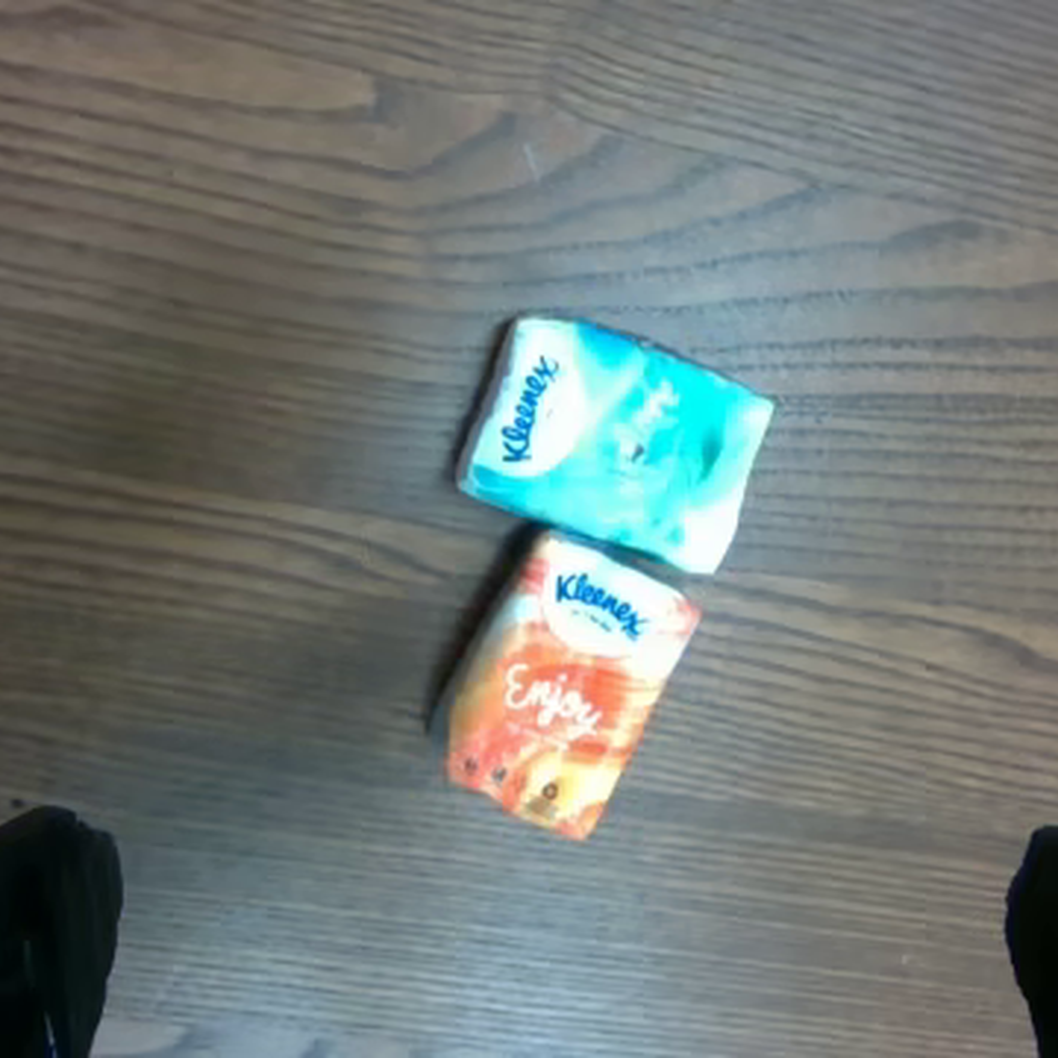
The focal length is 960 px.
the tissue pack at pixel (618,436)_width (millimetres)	75
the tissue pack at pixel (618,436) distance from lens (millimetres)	257
